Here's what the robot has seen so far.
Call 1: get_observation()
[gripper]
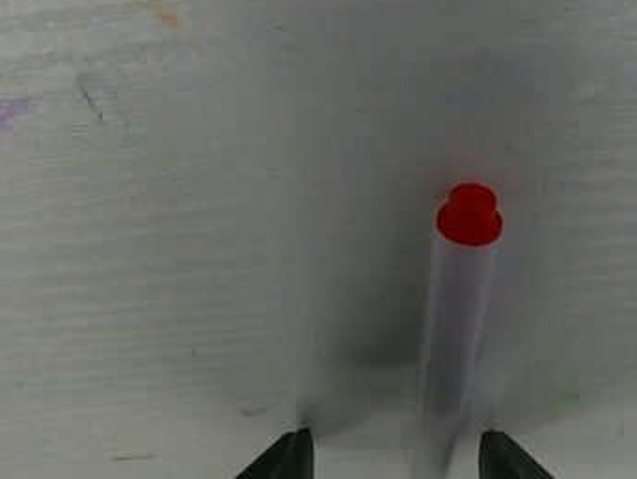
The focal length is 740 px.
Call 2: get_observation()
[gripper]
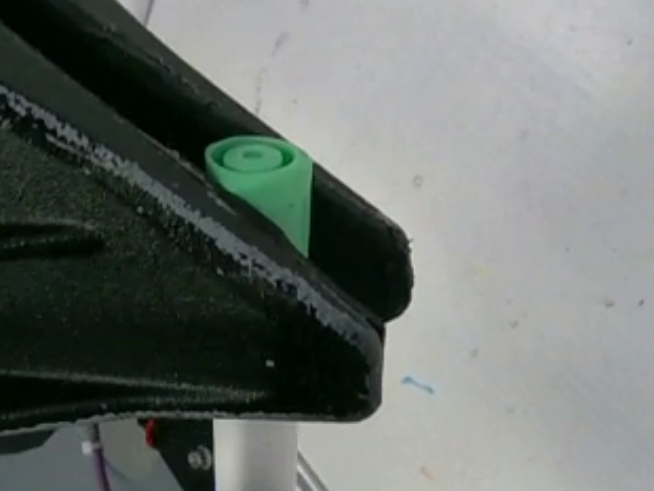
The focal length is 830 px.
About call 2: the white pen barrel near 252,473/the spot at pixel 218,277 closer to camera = The spot at pixel 218,277.
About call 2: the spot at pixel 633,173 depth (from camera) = 260 millimetres.
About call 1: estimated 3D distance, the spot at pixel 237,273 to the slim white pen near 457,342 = 40 millimetres.
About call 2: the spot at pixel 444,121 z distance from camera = 309 millimetres.
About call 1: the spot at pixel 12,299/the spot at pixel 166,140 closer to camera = The spot at pixel 166,140.
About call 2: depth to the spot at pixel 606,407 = 273 millimetres.
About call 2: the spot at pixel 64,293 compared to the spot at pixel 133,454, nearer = The spot at pixel 64,293.
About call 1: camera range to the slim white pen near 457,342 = 127 millimetres.
